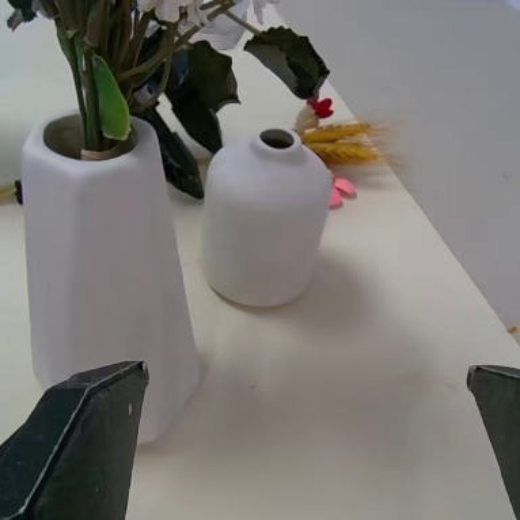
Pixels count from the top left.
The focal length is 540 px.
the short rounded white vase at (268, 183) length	4 inches
